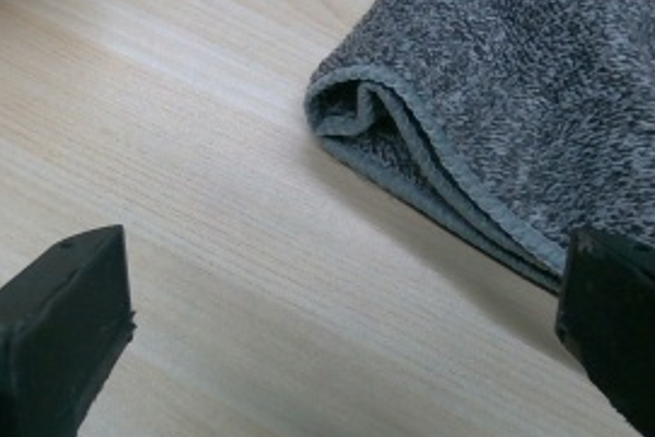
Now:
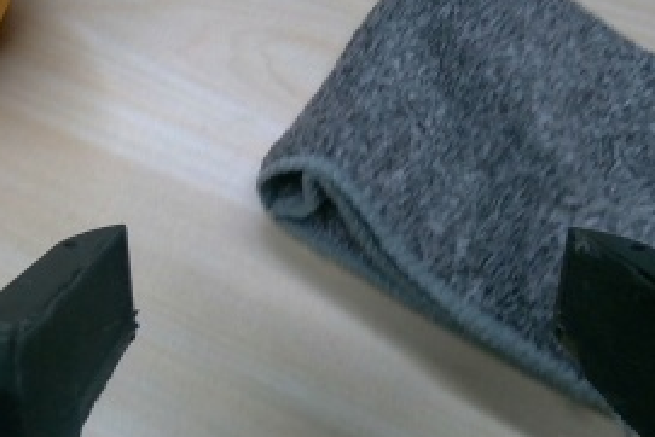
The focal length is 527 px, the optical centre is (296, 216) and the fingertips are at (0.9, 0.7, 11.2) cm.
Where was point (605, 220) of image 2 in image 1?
out of view
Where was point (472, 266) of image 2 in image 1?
[534, 193]
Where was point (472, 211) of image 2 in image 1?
[534, 137]
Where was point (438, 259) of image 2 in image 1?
[500, 181]
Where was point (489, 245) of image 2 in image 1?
[553, 171]
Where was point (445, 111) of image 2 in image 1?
[505, 36]
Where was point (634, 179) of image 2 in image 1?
out of view
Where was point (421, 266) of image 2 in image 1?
[483, 188]
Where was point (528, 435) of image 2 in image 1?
[577, 374]
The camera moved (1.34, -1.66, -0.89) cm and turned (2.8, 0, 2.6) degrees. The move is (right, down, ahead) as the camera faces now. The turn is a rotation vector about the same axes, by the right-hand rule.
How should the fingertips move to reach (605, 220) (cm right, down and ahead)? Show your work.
Same point in image 1: out of view, so can't triangulate
Estimated depth ≈ 14.3 cm
Right of the camera = (x - centre x) × depth / focal length = (605 - 296) × 14.3 / 527 = 8.4 cm
Down from the camera = (y - centre y) × depth / focal length = (220 - 216) × 14.3 / 527 = 0.1 cm
From the fingertips = (right, down, depth) - fingertips = (8.4, 0.1, 14.3) - (0.9, 0.7, 11.2) = (7.5, -0.6, 3.1) cm
Between the fingers? no
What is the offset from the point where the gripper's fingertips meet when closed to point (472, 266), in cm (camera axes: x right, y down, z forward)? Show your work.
Same point in image 1: (534, 193)
Lens distortion: small
Without the rotation = (534, 193) rotated by (-2.8, 0, -2.6) degrees = (533, 208)
Parallax in x = 533 - 472 = 61 px
Pixels from centre = 533 - 296 = 237 px
Depth = (focal length × move right - pixels from centre × move ahead) / parallax = (527 × 1.34 - 237 × (-0.89)) / 61 = (706.18 - (-210.93)) / 61 = 917.11 / 61 = 15.0 cm
Right of the camera = (x - centre x) × depth / focal length = (472 - 296) × 15.0 / 527 = 5.0 cm
Down from the camera = (y - centre y) × depth / focal length = (266 - 216) × 15.0 / 527 = 1.4 cm
From the fingertips = (right, down, depth) - fingertips = (5.0, 1.4, 15.0) - (0.9, 0.7, 11.2) = (4.1, 0.7, 3.8) cm
Between the fingers? no
